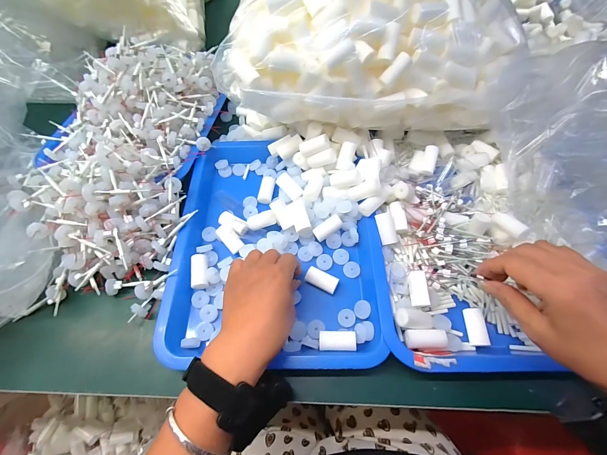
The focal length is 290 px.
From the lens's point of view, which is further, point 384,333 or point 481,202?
point 481,202

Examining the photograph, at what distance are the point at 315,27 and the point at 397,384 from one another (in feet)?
1.377

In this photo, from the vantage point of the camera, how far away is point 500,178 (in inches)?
15.88

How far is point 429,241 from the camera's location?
14.65 inches

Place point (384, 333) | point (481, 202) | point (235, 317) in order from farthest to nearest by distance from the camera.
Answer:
point (481, 202)
point (384, 333)
point (235, 317)

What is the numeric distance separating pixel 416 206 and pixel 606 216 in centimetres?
19.0

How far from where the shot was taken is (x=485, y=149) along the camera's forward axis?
42.4 cm

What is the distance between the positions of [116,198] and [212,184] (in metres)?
0.140

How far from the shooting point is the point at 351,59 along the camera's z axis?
336mm

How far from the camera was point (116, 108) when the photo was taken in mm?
417

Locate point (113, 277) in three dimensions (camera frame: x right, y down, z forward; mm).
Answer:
(-247, 65, 372)

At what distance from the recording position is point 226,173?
0.461m

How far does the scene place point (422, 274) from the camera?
13.42 inches

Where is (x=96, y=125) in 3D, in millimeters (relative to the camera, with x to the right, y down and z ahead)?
(-314, -155, 433)

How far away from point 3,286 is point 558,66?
2.324 ft

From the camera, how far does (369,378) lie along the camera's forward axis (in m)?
0.326

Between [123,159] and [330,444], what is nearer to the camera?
[123,159]

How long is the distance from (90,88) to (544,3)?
0.860 m

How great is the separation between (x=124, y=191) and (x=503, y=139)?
0.479 m

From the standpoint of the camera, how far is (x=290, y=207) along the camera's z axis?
14.84 inches

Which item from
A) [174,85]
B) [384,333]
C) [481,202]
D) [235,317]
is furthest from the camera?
[174,85]

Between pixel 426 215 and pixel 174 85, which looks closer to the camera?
pixel 426 215

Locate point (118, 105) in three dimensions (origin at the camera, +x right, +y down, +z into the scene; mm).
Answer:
(-271, -178, 419)
